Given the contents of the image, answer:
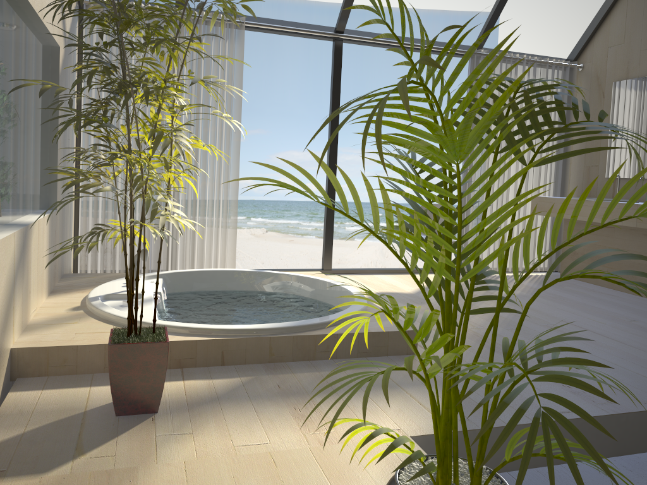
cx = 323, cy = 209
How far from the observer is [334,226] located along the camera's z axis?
611 inches

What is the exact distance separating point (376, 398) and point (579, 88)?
4.65ft

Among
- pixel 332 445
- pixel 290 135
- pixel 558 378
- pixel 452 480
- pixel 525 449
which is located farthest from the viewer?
pixel 290 135

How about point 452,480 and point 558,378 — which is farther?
point 452,480

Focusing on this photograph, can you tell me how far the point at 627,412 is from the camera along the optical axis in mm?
2213

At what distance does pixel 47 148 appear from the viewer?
3274mm

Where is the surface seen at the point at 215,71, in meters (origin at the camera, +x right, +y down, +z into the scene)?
(-0.85, -1.09, 4.44)

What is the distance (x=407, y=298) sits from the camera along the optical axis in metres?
4.12

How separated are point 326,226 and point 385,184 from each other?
10781 mm

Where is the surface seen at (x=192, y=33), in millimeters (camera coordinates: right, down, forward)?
(-498, -666, 2124)

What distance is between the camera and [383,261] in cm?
1569

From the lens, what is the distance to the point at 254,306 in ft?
11.7

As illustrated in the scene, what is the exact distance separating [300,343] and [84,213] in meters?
2.40

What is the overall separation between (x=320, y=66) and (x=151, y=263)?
11.7 m

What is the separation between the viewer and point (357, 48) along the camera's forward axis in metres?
15.3

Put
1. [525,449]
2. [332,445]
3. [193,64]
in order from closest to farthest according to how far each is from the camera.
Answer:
[525,449]
[332,445]
[193,64]

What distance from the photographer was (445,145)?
0.83 m

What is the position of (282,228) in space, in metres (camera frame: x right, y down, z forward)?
(-1.12, 0.53, 15.31)

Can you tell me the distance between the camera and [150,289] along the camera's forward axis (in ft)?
11.3

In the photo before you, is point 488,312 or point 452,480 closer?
point 452,480

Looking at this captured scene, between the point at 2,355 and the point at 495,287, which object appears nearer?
the point at 495,287

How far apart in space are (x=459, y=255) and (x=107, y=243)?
3.77 meters

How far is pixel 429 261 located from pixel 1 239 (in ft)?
5.54
